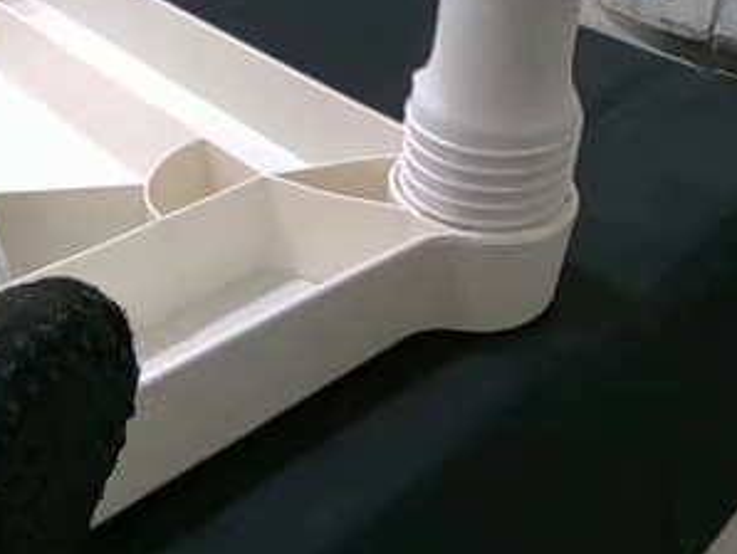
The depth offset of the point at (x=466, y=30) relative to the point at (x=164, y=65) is -172 mm.
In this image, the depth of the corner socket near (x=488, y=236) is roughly 270 mm.
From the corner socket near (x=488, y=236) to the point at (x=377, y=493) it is 73 mm.
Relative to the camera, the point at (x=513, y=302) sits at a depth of 284 mm.
